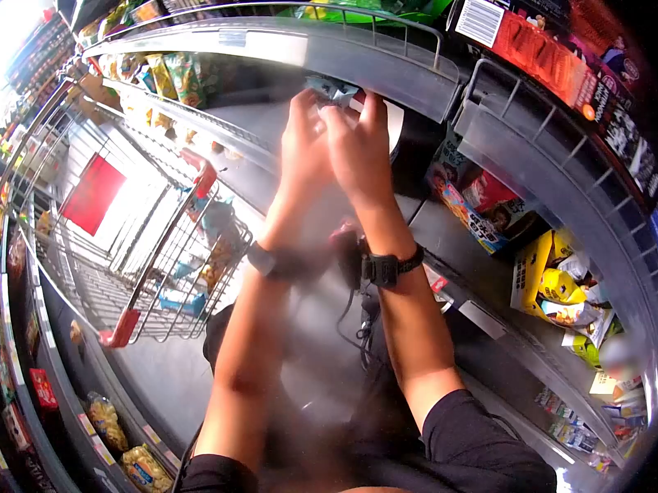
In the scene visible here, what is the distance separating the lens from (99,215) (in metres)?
0.529

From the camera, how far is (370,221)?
9.88 inches

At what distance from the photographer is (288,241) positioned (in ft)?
0.847

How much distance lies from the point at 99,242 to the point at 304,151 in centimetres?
75.7

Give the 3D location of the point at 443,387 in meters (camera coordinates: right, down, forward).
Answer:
(0.160, 0.189, 0.280)

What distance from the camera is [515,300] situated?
0.353m

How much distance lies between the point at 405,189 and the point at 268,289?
0.335m

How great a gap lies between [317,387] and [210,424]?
74.9 centimetres

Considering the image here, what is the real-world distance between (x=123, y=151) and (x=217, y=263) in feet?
1.693

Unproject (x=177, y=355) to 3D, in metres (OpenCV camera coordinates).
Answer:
(-0.671, 0.496, 0.914)

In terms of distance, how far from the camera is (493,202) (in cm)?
31.3

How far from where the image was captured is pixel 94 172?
1.553ft

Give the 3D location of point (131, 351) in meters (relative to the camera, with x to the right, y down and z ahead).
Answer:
(-0.905, 0.492, 0.828)

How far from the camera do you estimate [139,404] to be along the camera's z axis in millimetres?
680

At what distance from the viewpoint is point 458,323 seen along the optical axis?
405 mm

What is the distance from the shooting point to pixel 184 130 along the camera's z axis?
99.3 cm

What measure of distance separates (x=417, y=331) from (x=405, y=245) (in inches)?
4.39
